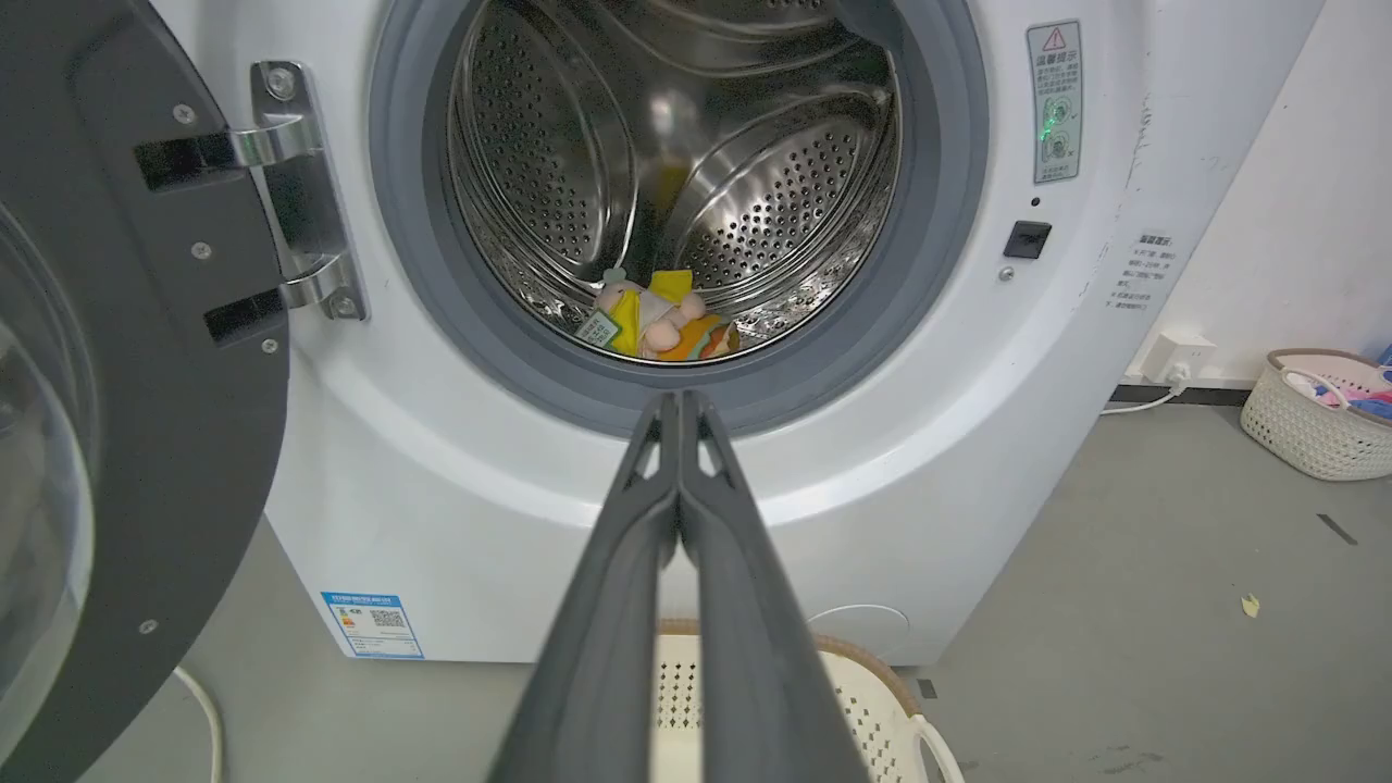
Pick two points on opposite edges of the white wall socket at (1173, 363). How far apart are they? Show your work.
Real size ≈ 11.0 cm
Opposite edges: (1161, 384), (1191, 334)
Apparent size = √((1191 − 1161)² + (384 − 334)²) = 58 px
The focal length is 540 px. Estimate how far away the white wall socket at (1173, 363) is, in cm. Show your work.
Distance = focal length × real size ÷ apparent size = 540 × 11.0 ÷ 58 = 102.4 cm
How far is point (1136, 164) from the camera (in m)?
0.281
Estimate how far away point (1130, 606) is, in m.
0.702
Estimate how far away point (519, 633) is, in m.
0.512
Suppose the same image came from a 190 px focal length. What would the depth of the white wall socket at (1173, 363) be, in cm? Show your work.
Distance = focal length × real size ÷ apparent size = 190 × 11.0 ÷ 58 = 36.0 cm
